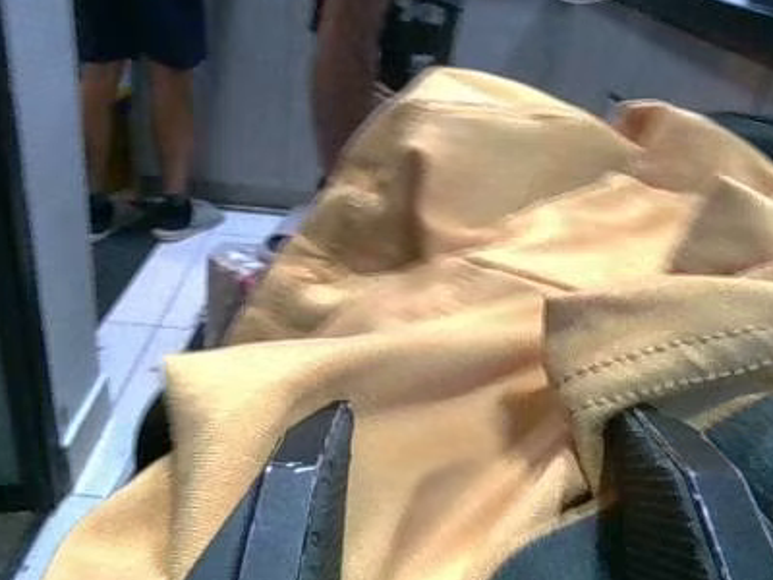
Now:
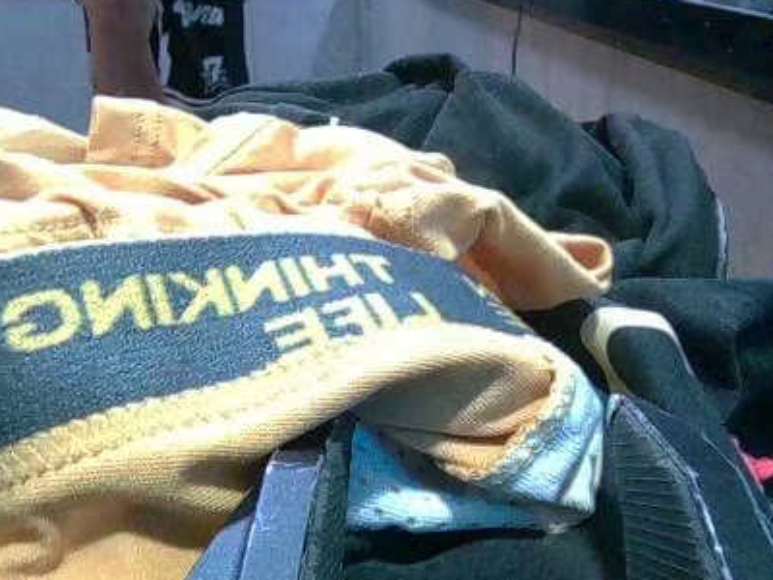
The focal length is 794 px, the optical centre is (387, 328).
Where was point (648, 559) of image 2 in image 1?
on the gripper
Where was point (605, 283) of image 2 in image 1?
out of view
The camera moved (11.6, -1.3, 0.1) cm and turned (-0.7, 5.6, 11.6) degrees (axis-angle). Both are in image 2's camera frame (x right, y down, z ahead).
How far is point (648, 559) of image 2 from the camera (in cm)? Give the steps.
In image 1: it moves with the camera, so can't triangulate
Depth ≈ 9.0 cm
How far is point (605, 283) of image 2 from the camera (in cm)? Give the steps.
In image 1: out of view, so can't triangulate
Depth ≈ 16.9 cm
